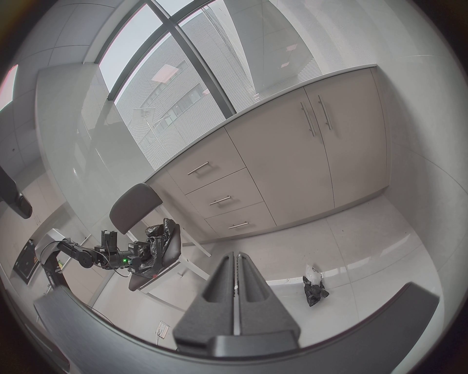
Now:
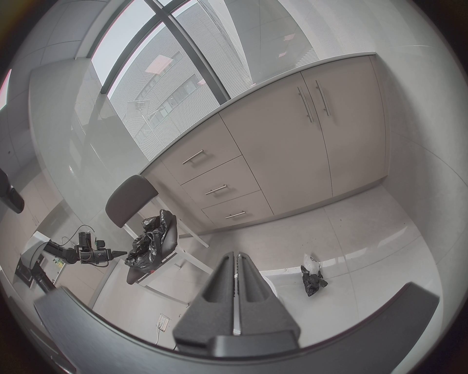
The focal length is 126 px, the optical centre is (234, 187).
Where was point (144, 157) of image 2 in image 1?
[149, 165]
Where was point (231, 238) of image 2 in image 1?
[234, 248]
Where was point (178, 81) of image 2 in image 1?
[184, 92]
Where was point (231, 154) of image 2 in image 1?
[236, 166]
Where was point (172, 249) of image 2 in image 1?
[176, 258]
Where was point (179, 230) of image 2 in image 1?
[182, 239]
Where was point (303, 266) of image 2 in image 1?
[304, 277]
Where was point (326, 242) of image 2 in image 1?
[328, 253]
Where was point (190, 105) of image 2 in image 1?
[196, 116]
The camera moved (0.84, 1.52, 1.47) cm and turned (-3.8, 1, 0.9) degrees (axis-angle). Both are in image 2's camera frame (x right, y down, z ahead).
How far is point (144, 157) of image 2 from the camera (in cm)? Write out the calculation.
Match in image 1: (149, 165)
Lens distortion: too large to triangulate
Estimated depth ≈ 133.7 cm
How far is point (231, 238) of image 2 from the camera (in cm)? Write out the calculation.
Match in image 1: (234, 248)
Lens distortion: small
Without the rotation = (234, 248) rotated by (3.8, -1, -0.9) degrees = (233, 238)
Parallax in x = 233 - 231 = 2 px, too small to triangulate
Estimated depth ≈ 96.0 cm
